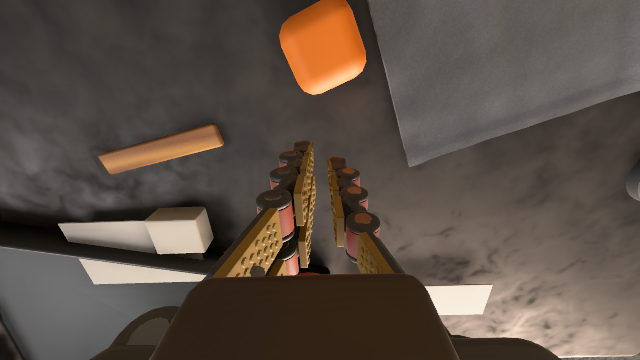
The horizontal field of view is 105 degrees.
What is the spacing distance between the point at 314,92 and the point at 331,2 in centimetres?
6.2

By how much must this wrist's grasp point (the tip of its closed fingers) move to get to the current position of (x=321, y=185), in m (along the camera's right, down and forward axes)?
(0.001, 0.007, 0.124)

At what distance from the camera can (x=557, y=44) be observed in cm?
22.6

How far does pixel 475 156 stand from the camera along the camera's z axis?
27.7cm

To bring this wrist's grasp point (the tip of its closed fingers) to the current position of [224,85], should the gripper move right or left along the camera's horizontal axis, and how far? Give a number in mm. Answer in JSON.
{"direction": "left", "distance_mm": 96}

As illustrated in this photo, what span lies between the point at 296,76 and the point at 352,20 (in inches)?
2.25

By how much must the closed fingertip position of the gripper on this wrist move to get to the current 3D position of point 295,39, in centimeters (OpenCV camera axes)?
(-1.9, -10.3, 1.2)

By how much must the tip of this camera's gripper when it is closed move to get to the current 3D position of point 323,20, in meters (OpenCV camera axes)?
(0.002, -0.113, 0.007)

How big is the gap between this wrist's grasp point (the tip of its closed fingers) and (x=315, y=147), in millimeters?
110

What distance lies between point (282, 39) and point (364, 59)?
0.064 metres

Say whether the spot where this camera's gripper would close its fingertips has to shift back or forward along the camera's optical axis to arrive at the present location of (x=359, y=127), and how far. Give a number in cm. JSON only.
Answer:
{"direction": "forward", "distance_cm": 9.4}

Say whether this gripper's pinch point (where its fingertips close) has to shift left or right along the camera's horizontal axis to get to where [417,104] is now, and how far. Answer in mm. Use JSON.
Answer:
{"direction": "right", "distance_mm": 98}

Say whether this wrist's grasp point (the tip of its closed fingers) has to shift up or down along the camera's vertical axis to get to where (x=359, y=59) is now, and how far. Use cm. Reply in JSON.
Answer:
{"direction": "up", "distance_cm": 9.2}

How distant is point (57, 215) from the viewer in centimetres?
31.3

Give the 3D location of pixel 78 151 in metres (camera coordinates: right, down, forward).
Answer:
(-0.271, -0.032, 0.276)

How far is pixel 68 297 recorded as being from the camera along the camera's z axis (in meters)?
0.366

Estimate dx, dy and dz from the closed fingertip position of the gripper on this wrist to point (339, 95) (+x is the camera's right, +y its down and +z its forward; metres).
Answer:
(0.019, -0.085, 0.080)

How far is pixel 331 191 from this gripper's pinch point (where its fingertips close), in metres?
0.033

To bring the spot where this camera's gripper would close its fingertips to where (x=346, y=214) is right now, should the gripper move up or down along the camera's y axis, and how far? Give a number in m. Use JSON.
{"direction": "down", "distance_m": 0.018}

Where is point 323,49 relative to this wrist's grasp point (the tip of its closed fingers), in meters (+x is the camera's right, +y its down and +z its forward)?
(0.002, -0.096, 0.014)
